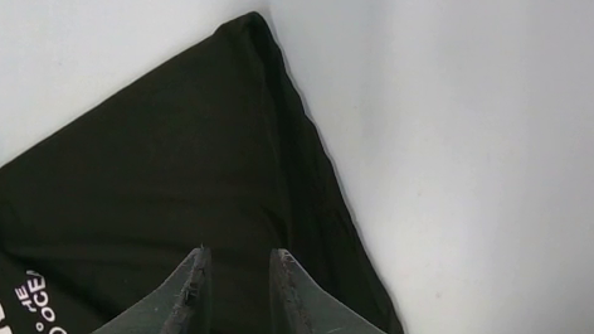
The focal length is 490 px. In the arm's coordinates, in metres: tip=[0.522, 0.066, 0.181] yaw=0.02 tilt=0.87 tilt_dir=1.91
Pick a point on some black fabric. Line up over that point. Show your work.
Black fabric: at (205, 153)
Spot straight below the gripper: (333, 209)
Gap right in the picture ≈ -0.083 m
Gap up in the picture ≈ 0.035 m
Picture right, in the arm's axes = (cos(yaw), sin(yaw)) = (cos(0.02), sin(0.02)) = (1.000, 0.020)
Picture up, in the arm's axes = (-sin(yaw), cos(yaw)) = (-0.020, 1.000)
Move = gap right × picture right + gap up × picture up = -0.083 × (1.000, 0.020) + 0.035 × (-0.020, 1.000) = (-0.084, 0.033) m
New position = tip + move = (0.522, 0.066) + (-0.084, 0.033) = (0.438, 0.099) m
Length of the move = √((-0.084)² + 0.033²) = 0.090 m
Already lined up (within 0.02 m)? 0.090 ≥ 0.02, so no
